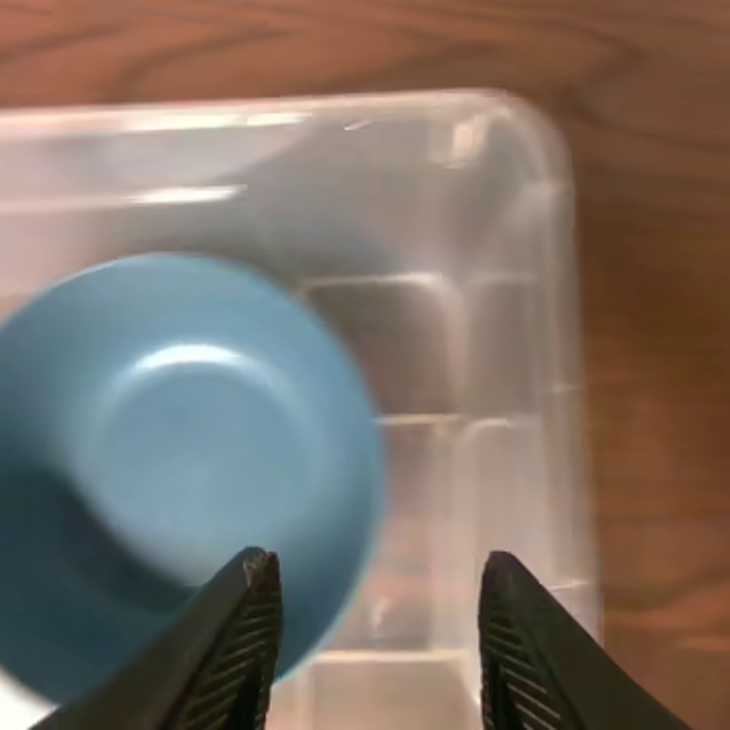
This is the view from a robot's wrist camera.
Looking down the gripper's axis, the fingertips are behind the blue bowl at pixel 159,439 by 0.191 meters.
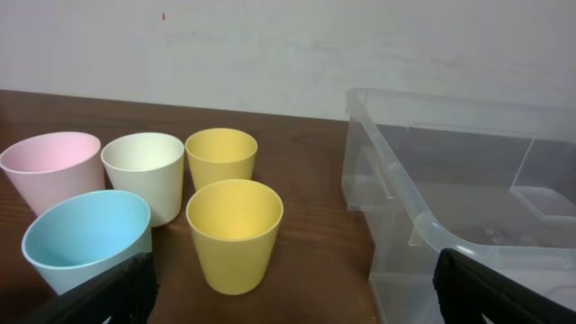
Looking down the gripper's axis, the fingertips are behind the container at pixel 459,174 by 0.323 meters.
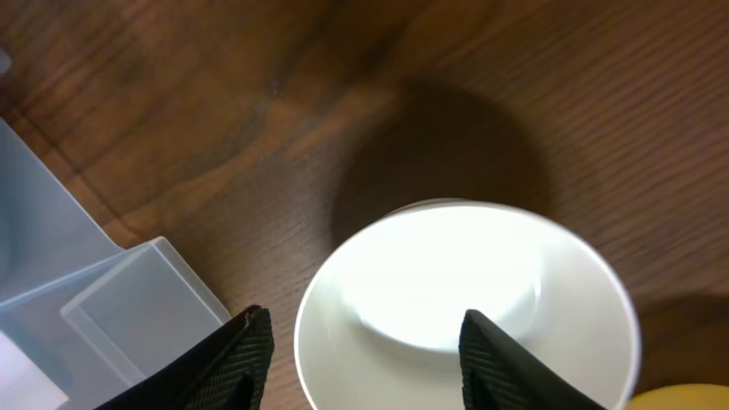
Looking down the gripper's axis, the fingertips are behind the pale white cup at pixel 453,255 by 0.072 meters.
